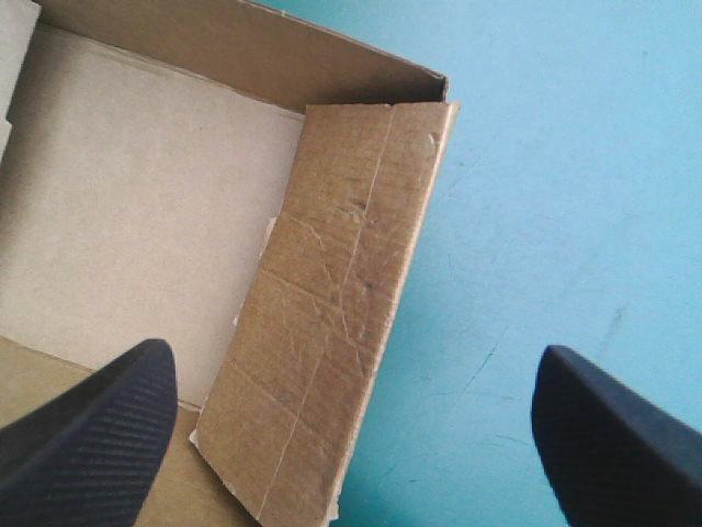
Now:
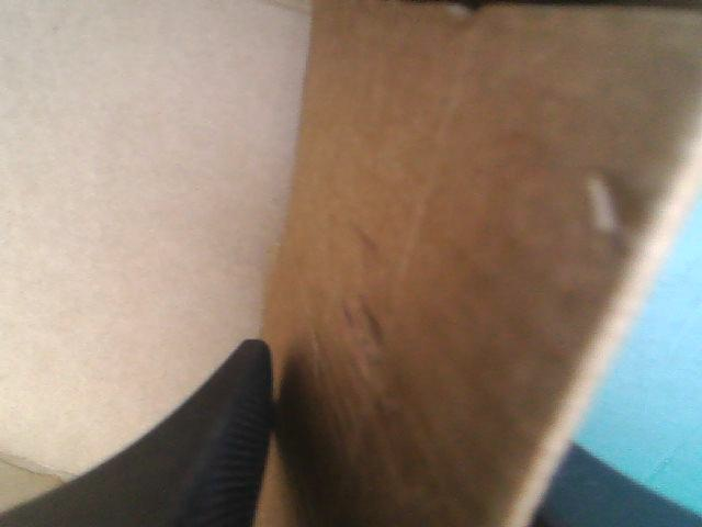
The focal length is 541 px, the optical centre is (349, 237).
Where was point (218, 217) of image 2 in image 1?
[251, 217]
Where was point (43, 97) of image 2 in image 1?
[164, 156]
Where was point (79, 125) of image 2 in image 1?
[182, 170]
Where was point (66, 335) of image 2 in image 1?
[154, 288]
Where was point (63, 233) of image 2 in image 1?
[163, 227]
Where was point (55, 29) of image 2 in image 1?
[176, 124]
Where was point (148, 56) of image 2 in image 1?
[223, 138]
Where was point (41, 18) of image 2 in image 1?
[170, 119]
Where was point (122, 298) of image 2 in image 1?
[192, 264]
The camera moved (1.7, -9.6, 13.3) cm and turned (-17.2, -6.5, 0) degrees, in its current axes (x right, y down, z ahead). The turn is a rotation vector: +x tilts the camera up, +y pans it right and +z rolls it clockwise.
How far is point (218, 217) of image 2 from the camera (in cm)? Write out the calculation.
In image 1: (251, 217)
Lens distortion: small
Corrected for the turn = (251, 217) rotated by (17.2, 6.5, 0) degrees = (310, 49)
Parallax in y = 49 - 217 = -168 px
Pixels from centre = 49 - 237 = -188 px
Depth = (focal length * move down - pixels from centre * move ahead) / parallax = (541 * (-9.6) - (-188) * 13.3) / (-168) = (-5193.6 - (-2500.4)) / (-168) = -2693.2 / (-168) = 16.0 cm
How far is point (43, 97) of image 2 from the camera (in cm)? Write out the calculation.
In image 1: (164, 156)
Lens distortion: small
Corrected for the turn = (164, 156) rotated by (17.2, 6.5, 0) degrees = (217, -18)
Parallax in x = 217 - 43 = 174 px
Pixels from centre = 217 - 349 = -132 px
Depth = (focal length * move right - pixels from centre * move ahead) / parallax = (541 * 1.7 - (-132) * 13.3) / 174 = (919.7 - (-1755.6)) / 174 = 2675.3 / 174 = 15.4 cm
